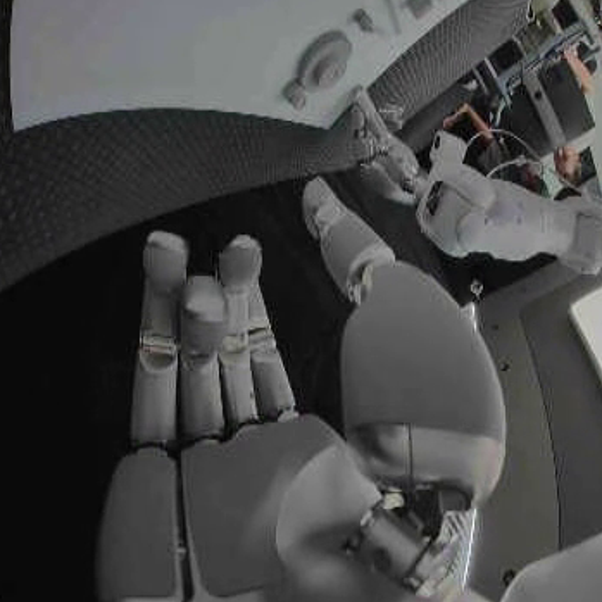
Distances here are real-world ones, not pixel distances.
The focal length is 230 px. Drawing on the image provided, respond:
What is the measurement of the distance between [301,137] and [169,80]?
9.96 inches

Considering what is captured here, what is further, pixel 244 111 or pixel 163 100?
pixel 244 111

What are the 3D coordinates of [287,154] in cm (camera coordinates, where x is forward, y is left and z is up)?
(35.8, 2.3, 19.7)

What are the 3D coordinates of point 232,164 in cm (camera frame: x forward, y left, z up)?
(27.1, 9.0, 14.1)

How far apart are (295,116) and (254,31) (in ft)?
0.501

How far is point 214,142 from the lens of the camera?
0.207 meters

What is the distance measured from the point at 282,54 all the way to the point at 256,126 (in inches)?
3.44

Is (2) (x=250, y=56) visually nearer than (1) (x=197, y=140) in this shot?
Yes

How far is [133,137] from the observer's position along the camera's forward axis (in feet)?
0.423

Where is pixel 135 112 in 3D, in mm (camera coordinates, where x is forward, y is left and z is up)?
(113, 115, 102)

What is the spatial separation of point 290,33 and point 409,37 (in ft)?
0.664

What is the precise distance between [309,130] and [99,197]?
0.974 ft

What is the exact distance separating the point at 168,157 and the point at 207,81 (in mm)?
74

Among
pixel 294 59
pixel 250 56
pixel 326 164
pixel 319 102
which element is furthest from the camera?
pixel 326 164

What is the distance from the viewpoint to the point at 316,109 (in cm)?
27.4

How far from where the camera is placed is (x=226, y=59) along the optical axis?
0.125 meters

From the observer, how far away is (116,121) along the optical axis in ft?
0.349

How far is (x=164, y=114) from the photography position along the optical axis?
0.134m

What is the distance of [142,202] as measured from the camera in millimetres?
200

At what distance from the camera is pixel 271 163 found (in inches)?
13.61

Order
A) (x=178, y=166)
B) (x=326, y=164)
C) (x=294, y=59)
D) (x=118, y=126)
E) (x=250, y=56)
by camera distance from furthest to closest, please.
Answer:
(x=326, y=164)
(x=178, y=166)
(x=294, y=59)
(x=250, y=56)
(x=118, y=126)

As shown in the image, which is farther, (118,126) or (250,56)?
(250,56)

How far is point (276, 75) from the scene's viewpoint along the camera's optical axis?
17.2 cm
